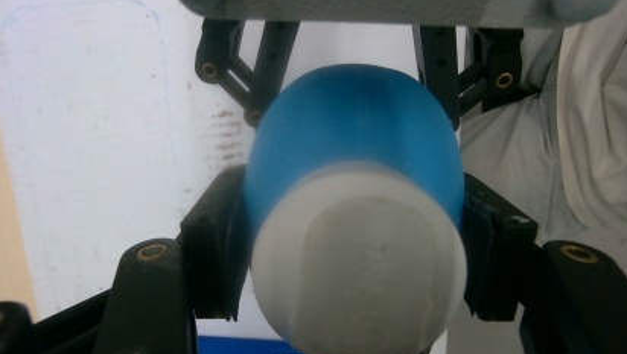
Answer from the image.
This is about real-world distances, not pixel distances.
### What's the as-the-crow-flies distance from point <117, 120> to point <265, 84>? No need to be exact. Reply in plain English.
Approximately 0.31 m.

### Where in the image can you see the white cap?
<359, 262>

### What's the distance from my viewpoint to point <568, 131>? No need to be exact. Reply in plain English.
That's 0.41 m.

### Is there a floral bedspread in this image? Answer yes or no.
No.

